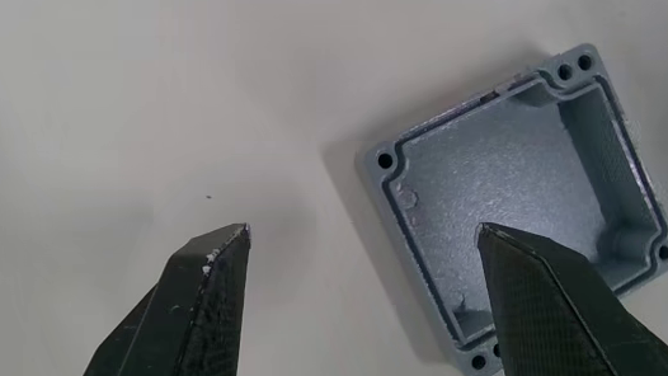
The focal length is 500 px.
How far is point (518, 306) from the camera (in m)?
0.08
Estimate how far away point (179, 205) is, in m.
0.13
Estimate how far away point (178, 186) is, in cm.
12.9
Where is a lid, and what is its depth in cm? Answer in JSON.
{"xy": [518, 202], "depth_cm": 14.3}
